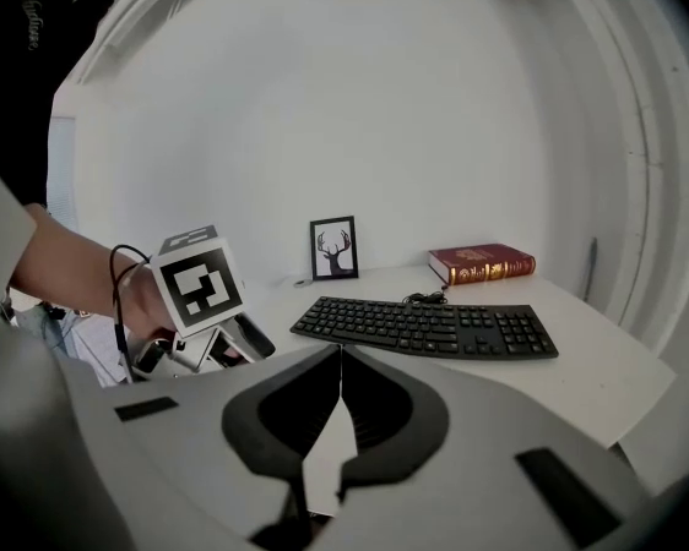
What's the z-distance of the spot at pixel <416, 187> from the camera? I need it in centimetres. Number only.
51

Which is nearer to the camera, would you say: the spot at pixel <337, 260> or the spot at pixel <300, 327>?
spot at pixel <300, 327>

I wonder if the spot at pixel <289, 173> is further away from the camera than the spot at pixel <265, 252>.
no

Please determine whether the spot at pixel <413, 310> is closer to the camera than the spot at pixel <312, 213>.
yes

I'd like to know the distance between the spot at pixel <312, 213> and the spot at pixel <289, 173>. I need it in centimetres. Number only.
16

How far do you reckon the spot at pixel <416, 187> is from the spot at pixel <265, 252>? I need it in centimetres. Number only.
58

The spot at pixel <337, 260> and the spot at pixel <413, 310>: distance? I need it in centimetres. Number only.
31

